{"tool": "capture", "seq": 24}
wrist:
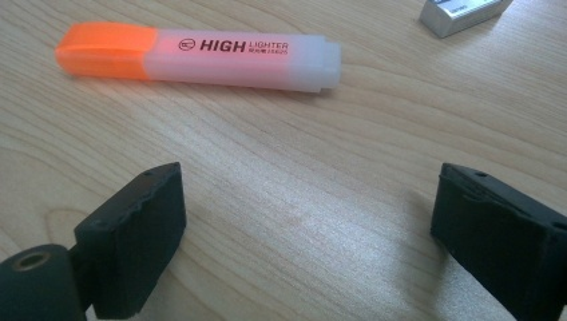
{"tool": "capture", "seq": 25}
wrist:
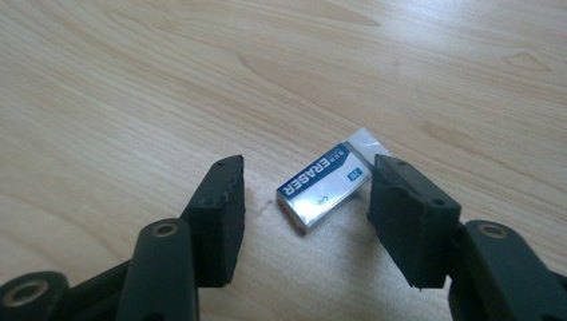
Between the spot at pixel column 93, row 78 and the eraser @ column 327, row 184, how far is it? About 0.120 m.
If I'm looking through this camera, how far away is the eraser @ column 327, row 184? About 0.103 m.
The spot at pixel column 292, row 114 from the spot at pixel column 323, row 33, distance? About 0.053 m.
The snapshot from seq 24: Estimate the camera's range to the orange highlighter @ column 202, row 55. About 0.119 m.
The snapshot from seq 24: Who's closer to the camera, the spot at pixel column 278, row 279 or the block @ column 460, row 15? The spot at pixel column 278, row 279.
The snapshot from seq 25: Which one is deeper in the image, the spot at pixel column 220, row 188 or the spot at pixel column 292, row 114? The spot at pixel column 292, row 114.
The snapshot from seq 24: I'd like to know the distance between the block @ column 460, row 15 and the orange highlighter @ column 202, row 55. About 0.120 m.
